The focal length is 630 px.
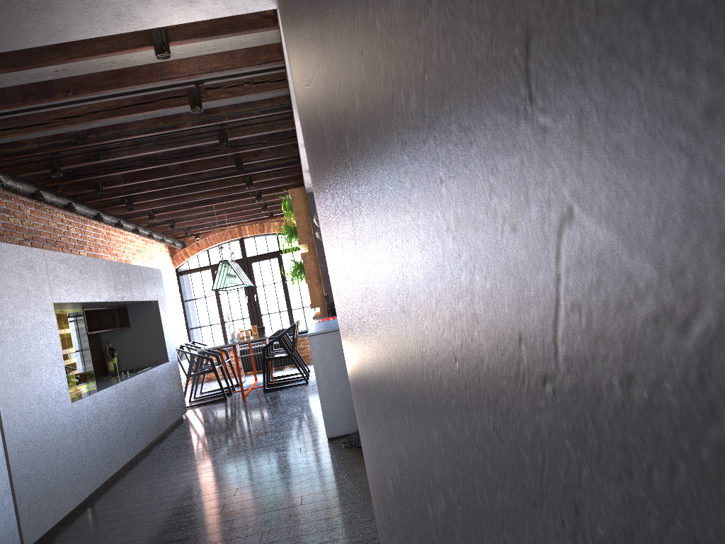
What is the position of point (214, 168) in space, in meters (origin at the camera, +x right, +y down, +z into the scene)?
(-1.53, -1.10, 6.48)

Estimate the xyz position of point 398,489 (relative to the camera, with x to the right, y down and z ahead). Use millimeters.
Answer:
(44, 259, 764)

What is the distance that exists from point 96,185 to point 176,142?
1383mm

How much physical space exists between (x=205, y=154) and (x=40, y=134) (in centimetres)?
151

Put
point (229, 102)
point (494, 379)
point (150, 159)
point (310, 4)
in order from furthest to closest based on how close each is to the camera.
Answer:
point (150, 159)
point (229, 102)
point (310, 4)
point (494, 379)

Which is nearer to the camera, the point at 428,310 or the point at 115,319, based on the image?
the point at 428,310

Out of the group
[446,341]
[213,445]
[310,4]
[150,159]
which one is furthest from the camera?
[150,159]

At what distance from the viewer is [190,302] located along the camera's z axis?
1207 cm

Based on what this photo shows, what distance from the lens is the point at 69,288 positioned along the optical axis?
15.6 ft

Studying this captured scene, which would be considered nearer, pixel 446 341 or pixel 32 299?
pixel 446 341

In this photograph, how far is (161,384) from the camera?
6.74 m

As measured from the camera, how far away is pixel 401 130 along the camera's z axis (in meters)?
0.28

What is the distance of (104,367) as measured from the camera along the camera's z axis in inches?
280

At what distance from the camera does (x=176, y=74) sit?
391cm

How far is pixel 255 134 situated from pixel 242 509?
3209 millimetres

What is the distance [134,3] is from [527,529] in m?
2.81

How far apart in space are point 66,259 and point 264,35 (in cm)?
235

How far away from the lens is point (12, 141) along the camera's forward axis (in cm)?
484

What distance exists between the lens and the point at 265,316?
47836mm

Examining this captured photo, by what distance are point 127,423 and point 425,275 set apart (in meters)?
5.71

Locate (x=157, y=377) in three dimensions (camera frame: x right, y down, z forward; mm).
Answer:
(-2165, 1075, 6632)

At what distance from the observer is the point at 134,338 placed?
7.21 m

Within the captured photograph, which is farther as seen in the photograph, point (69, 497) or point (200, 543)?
point (69, 497)
